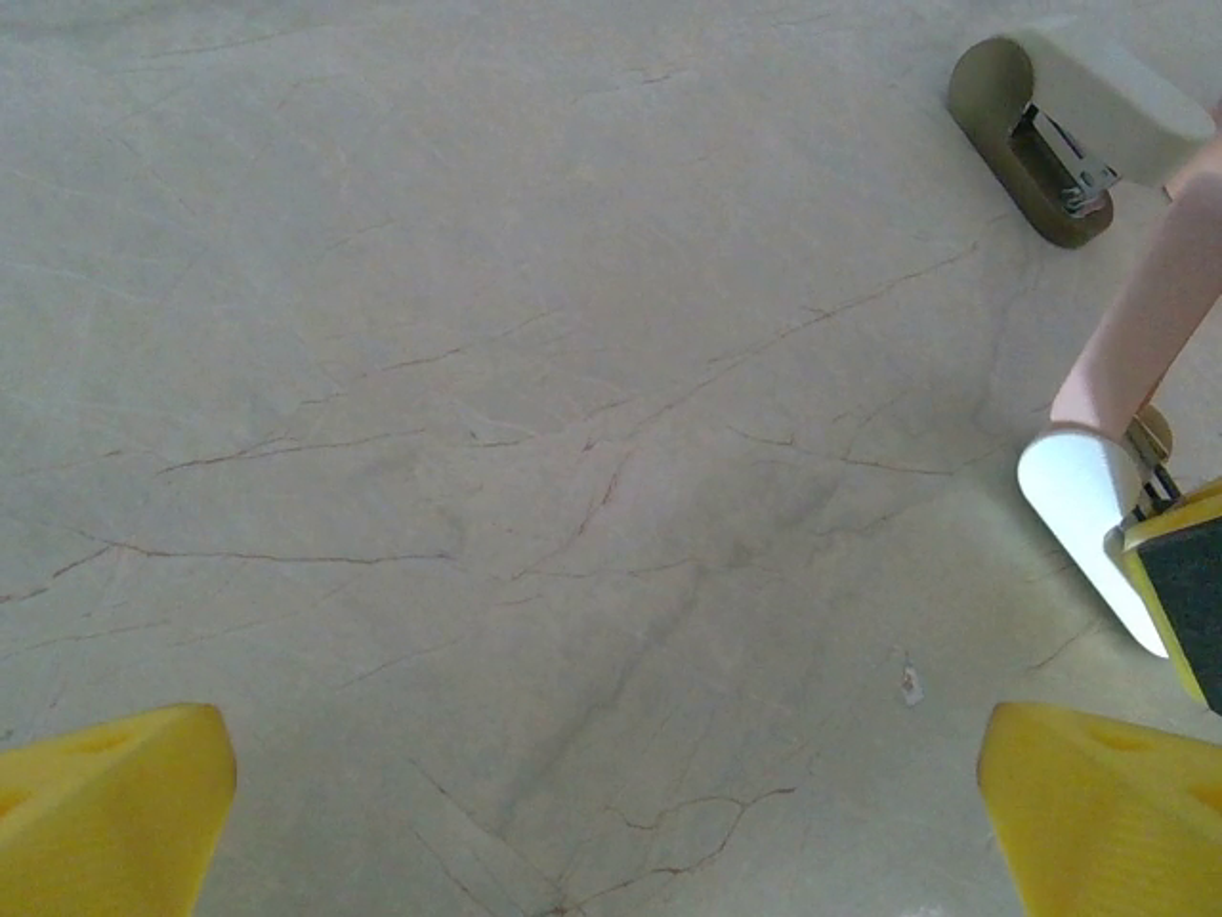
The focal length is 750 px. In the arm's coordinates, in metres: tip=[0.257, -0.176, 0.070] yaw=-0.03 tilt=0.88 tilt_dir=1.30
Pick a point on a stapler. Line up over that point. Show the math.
Stapler: at (1041, 81)
Going straight down, the gripper lands at: (524, 752)
Gap right in the image ≈ 0.135 m
Gap up in the image ≈ 0.175 m
Image right, in the arm's axes = (cos(yaw), sin(yaw)) = (cos(-0.03), sin(-0.03)) = (1.000, -0.030)
Image up, in the arm's axes = (-sin(yaw), cos(yaw)) = (0.030, 1.000)
Move = gap right × image right + gap up × image up = 0.135 × (1.000, -0.030) + 0.175 × (0.030, 1.000) = (0.140, 0.171) m
New position = tip + move = (0.257, -0.176) + (0.140, 0.171) = (0.397, -0.005) m
Distance to move = √(0.140² + 0.171²) = 0.221 m
Already lined up (within 0.02 m)? 0.221 ≥ 0.02, so no
